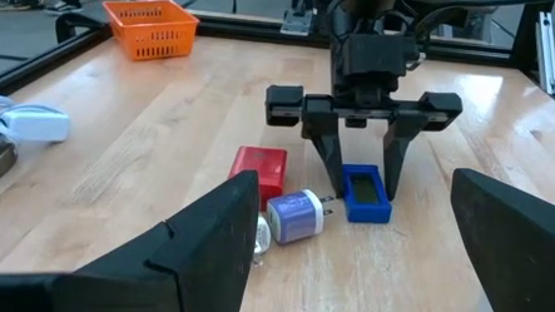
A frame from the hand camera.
**Question:** The gripper needs to line up with the red block at <256, 158>; what side-to-side move does that take, in m?
**Answer:** 0.064 m left

**Question:** From the tips of the fingers, how far forward along the approach axis is the red block at <256, 158>, in m?
**Answer:** 0.225 m

